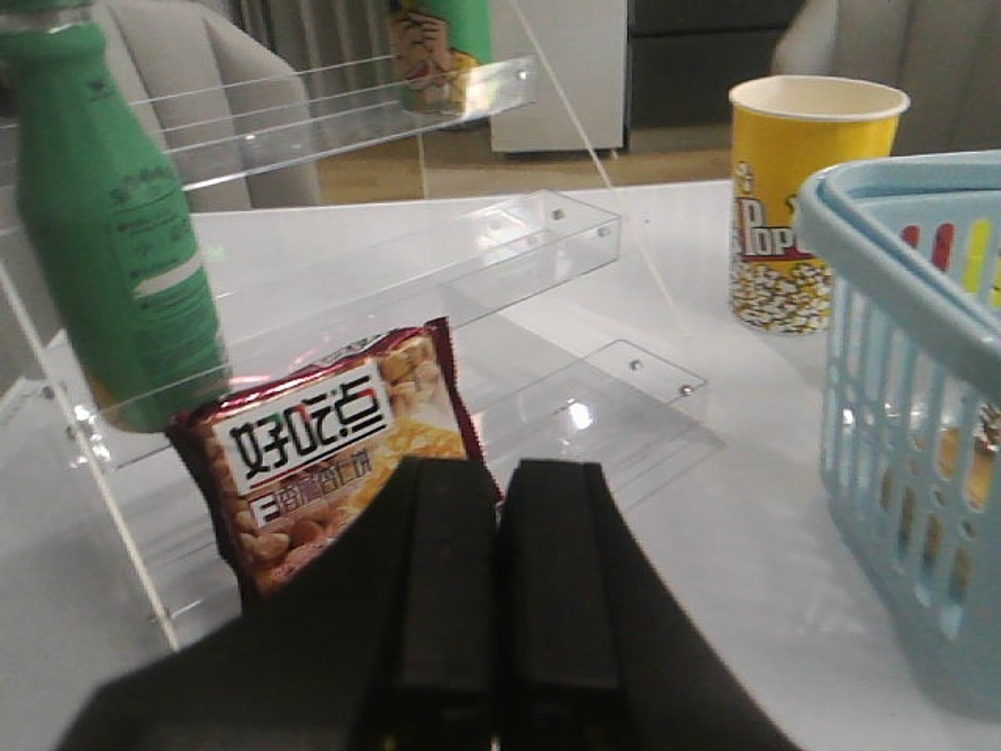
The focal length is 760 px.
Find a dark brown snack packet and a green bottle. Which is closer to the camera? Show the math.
Dark brown snack packet: at (290, 454), depth ≈ 34.8 cm
Green bottle: at (102, 207), depth ≈ 31.2 cm
Compare the depths: 31.2 < 34.8
Closer: green bottle
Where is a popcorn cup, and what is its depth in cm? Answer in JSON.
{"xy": [798, 124], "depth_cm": 52.2}
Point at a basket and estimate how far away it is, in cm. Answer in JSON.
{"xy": [923, 273], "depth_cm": 29.2}
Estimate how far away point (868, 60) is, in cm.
158.1
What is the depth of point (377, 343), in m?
0.384
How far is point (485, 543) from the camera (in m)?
0.093
